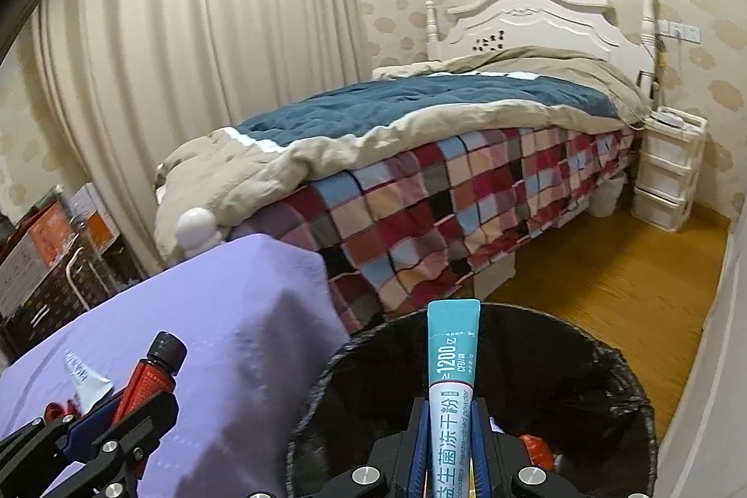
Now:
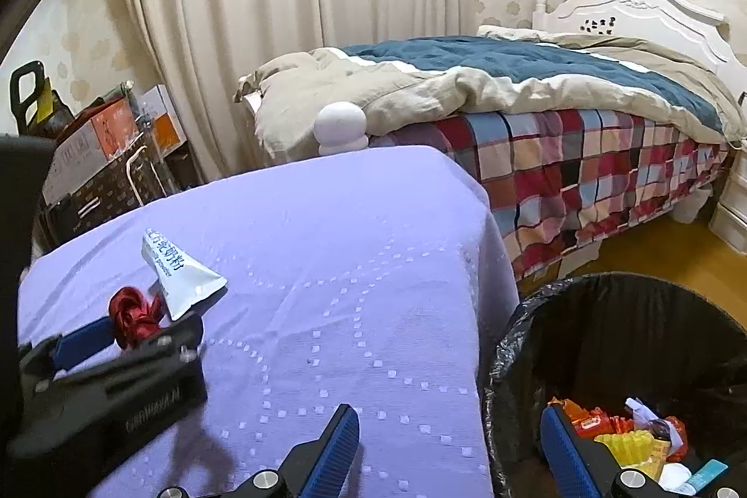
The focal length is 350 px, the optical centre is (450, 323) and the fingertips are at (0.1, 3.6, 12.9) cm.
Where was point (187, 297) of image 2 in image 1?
[91, 399]
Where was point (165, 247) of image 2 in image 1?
[76, 364]
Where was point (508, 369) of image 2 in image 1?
[308, 425]
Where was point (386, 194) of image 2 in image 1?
[207, 295]
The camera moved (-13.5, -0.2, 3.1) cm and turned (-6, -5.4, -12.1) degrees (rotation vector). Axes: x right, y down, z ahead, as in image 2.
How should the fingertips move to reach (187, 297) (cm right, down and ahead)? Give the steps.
Match in image 1: (91, 399)
Lens distortion: too large to triangulate
Depth ≈ 16.9 cm
Right of the camera ≈ -16.1 cm
Down from the camera ≈ -1.6 cm
Offset = (right, down, depth) - fingertips = (-16.1, -1.6, 16.9) - (0.1, 3.6, 12.9) = (-16.2, -5.2, 4.0) cm
Between the fingers? no
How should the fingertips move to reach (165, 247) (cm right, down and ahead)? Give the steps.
Match in image 1: (76, 364)
Lens distortion: too large to triangulate
Depth ≈ 17.3 cm
Right of the camera ≈ -19.3 cm
Down from the camera ≈ -5.1 cm
Offset = (right, down, depth) - fingertips = (-19.3, -5.1, 17.3) - (0.1, 3.6, 12.9) = (-19.4, -8.7, 4.4) cm
Between the fingers? no
